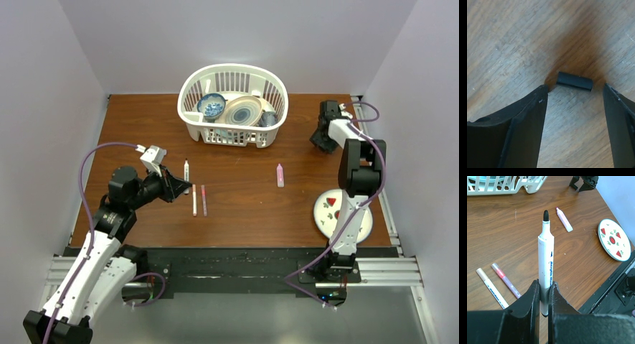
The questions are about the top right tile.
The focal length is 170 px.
distance from camera to the black cap located at (574,82)	15 cm
the black cap located at (574,82) width	1 cm
est. length of the black cap located at (574,82)	3 cm
